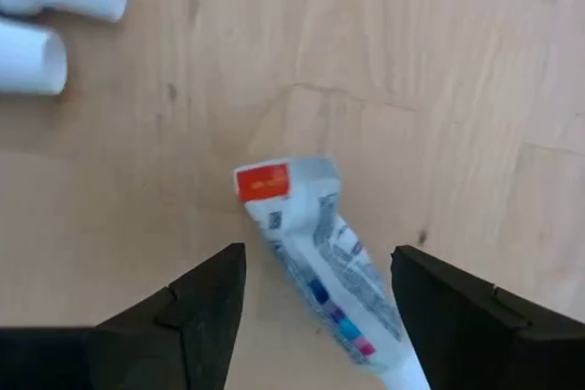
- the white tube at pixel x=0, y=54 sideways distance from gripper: Left: 0.082 meters
